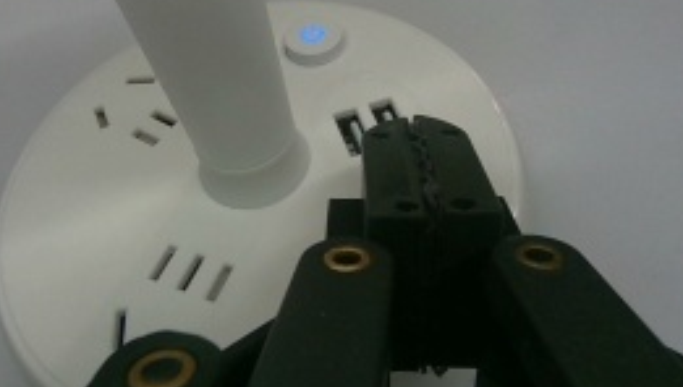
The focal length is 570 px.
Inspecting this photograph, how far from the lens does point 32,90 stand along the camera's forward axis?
19.4 centimetres

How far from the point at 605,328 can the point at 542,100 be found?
11.9cm

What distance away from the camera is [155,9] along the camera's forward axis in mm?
82

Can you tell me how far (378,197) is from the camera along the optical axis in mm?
83

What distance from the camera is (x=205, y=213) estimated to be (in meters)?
0.121

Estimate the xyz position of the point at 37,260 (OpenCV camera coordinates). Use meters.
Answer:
(-0.062, 0.014, 0.119)

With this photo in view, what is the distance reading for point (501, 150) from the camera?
0.122m

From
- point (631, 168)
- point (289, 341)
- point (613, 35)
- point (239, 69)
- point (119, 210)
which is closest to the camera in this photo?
point (289, 341)

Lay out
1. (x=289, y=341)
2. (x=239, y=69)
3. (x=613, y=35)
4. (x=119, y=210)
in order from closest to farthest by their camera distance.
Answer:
(x=289, y=341) < (x=239, y=69) < (x=119, y=210) < (x=613, y=35)

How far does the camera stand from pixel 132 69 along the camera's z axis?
0.487 ft

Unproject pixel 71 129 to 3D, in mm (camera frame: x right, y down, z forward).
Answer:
(-65, -16, 138)

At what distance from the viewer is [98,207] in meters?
0.124

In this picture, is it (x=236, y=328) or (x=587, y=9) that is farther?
(x=587, y=9)

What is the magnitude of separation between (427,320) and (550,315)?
23mm

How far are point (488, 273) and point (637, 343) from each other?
20 mm

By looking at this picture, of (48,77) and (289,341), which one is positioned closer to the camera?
(289,341)

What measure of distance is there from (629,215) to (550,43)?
0.065 metres

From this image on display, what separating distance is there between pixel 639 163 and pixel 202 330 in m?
0.120

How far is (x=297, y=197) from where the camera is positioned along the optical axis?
12.0 cm

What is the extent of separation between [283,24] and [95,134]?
2.17 inches

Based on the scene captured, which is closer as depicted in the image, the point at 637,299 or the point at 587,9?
the point at 637,299

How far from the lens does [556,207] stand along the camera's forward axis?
147mm

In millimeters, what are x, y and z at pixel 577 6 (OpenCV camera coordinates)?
(80, -64, 187)
